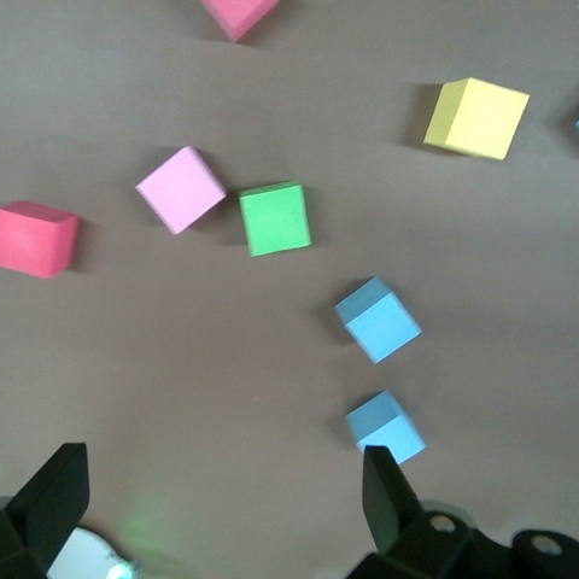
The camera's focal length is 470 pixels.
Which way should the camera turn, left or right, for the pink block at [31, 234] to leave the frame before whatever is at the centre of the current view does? right
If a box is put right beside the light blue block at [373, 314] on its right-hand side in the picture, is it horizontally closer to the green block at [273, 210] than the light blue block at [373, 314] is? no
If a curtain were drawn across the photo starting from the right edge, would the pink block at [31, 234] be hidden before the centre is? no
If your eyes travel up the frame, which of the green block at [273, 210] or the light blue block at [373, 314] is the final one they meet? the green block
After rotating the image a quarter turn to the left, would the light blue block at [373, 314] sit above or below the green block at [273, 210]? above
